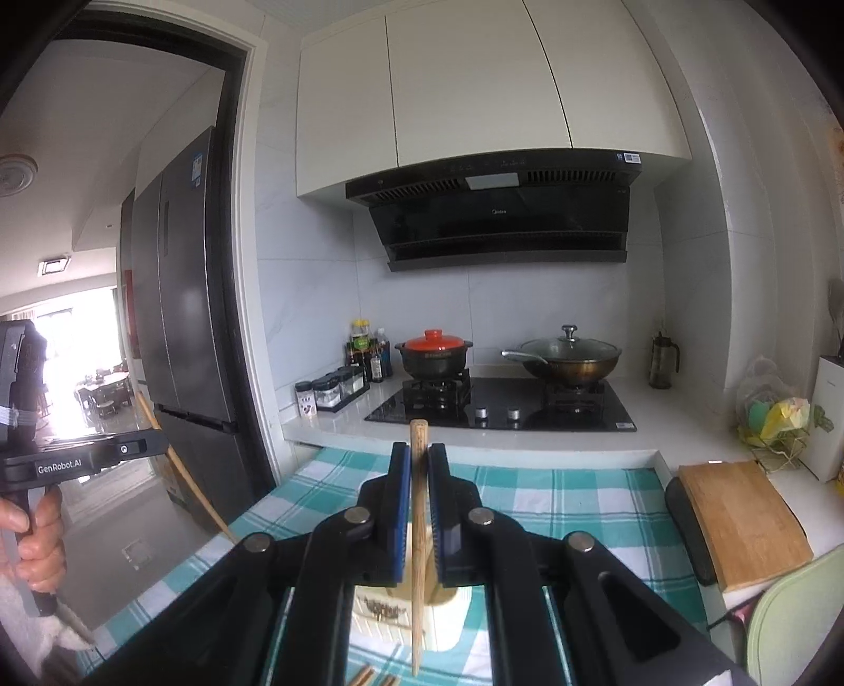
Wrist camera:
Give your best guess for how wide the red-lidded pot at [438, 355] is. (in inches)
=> 8.8 inches
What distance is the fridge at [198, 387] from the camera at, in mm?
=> 1001 millimetres
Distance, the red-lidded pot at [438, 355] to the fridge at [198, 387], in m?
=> 0.879 metres
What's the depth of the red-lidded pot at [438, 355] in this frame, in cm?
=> 97.3 centimetres
